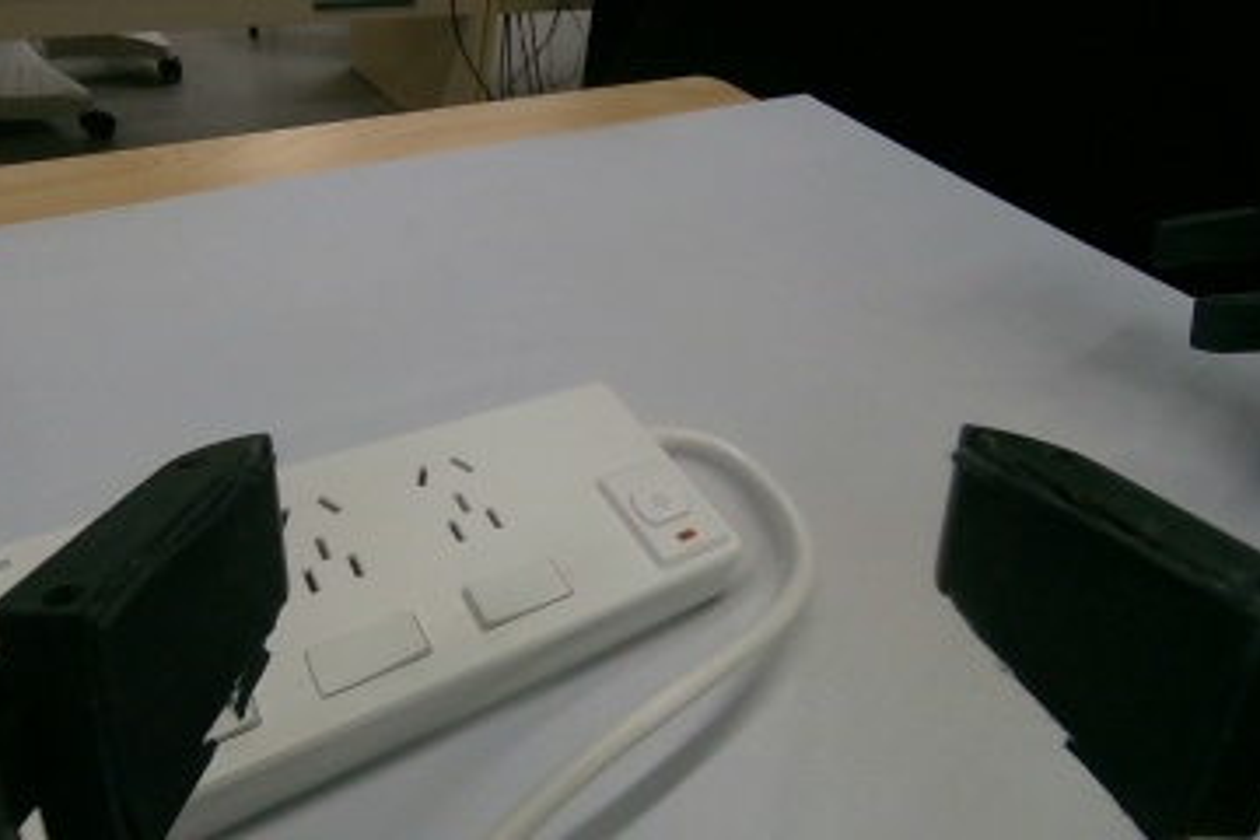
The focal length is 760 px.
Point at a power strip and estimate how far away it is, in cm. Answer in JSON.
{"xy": [502, 537], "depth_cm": 22.8}
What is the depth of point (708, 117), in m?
0.579
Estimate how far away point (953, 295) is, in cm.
43.6
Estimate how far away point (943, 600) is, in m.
0.270
